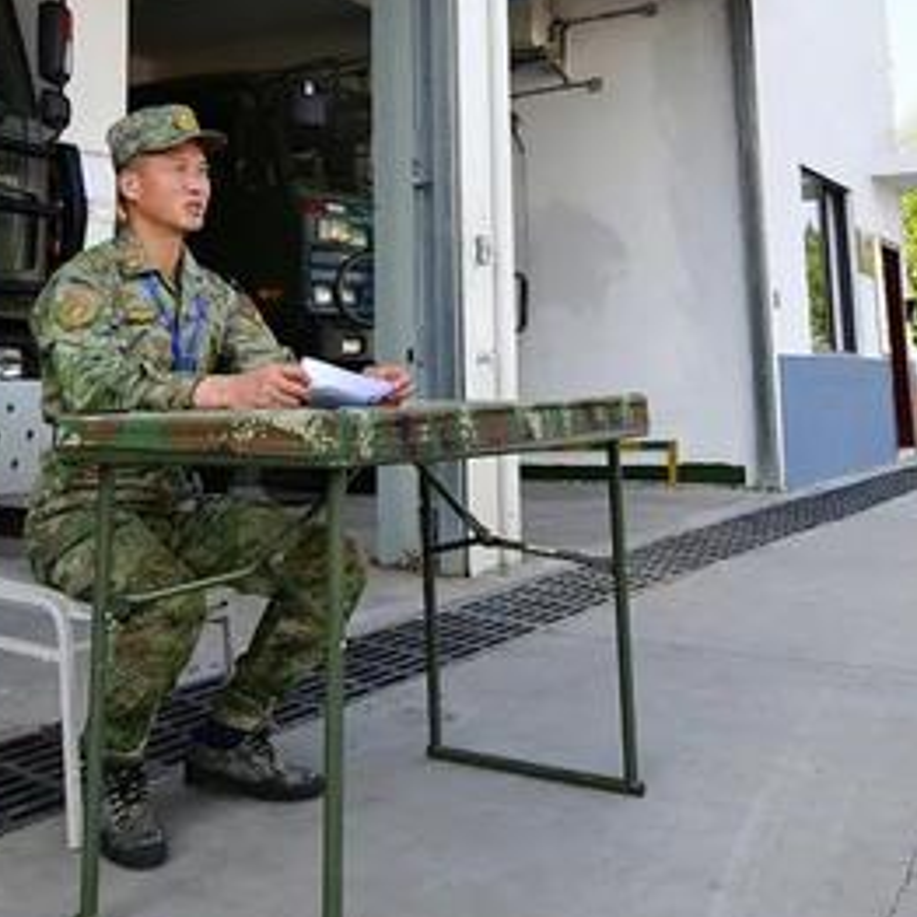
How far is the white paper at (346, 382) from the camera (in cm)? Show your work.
Opposite edges: (299, 366), (394, 392)
True size ≈ 15.4 cm
Size in the image = √((394 - 299)² + (392 - 366)²) = 98 px
Focal length ≈ 1190 px
Depth = focal length × true size / size in the image = 1190 × 15.4 / 98 = 187.0 cm
